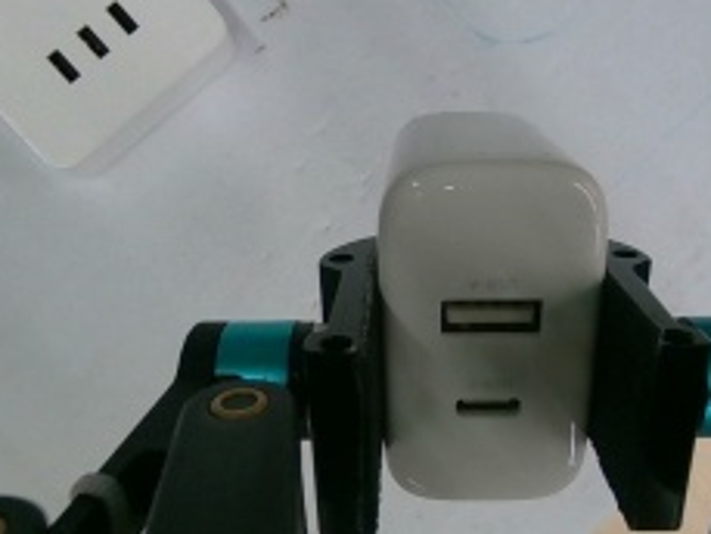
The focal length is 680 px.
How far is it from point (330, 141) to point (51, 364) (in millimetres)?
151

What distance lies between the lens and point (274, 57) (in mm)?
294

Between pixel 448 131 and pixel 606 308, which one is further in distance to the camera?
pixel 448 131

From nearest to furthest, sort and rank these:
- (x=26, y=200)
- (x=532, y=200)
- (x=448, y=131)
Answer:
(x=532, y=200)
(x=448, y=131)
(x=26, y=200)

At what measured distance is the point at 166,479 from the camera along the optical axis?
6.3cm

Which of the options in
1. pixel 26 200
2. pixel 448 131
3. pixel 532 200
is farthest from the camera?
pixel 26 200

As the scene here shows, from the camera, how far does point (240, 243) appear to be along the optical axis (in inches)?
11.65

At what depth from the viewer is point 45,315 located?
291 millimetres

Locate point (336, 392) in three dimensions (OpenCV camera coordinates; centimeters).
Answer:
(-0.2, 1.6, 8.3)

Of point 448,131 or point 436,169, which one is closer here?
point 436,169

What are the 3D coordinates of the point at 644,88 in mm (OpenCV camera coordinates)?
(134, -83, 306)

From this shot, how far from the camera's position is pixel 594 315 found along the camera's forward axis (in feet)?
0.32

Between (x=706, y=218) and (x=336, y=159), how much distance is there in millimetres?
177

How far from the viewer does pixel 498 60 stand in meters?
0.30

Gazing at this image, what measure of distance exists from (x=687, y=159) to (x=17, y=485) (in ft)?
1.09

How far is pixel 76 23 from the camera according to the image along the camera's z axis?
0.26 metres

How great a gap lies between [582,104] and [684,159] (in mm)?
57

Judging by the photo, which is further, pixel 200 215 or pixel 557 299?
pixel 200 215

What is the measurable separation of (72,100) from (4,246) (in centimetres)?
7.2

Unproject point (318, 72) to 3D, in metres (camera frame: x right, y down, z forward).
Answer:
(-0.015, -0.083, 0.295)

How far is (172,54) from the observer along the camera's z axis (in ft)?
0.86

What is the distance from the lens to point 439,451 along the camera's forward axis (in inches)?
4.25

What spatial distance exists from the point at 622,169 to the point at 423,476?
0.24 metres
